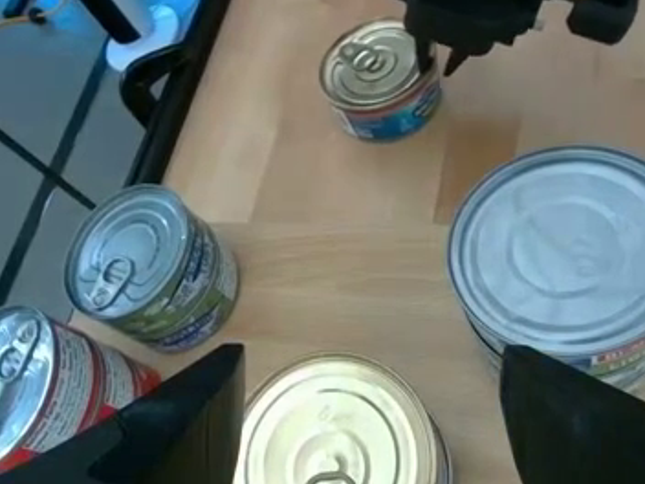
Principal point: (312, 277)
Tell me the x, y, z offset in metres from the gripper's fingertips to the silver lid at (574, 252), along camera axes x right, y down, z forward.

(0.086, -0.028, 0.108)

